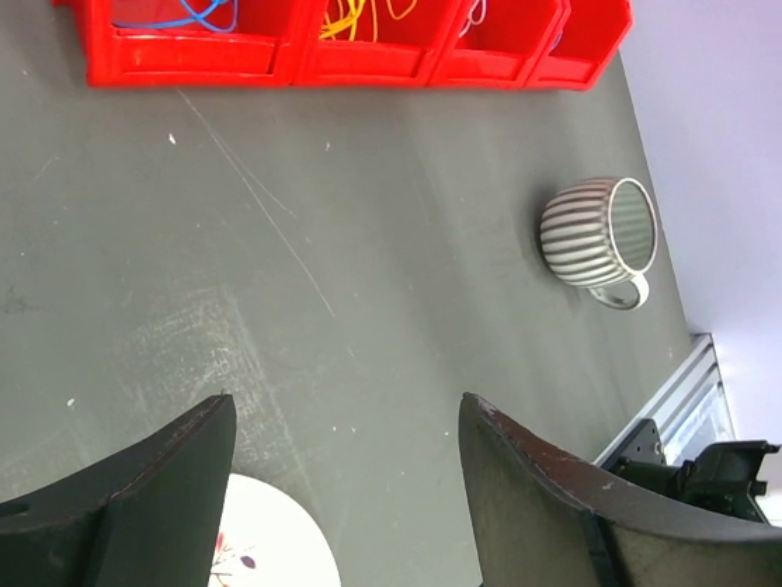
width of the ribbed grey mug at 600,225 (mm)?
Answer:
Maybe 111 millimeters.
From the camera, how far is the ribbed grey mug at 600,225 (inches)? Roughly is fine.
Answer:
Looks like 18 inches.
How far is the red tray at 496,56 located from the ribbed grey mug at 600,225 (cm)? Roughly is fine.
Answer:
About 16 centimeters, straight-line.
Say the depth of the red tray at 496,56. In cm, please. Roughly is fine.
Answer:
That's 43 centimeters.
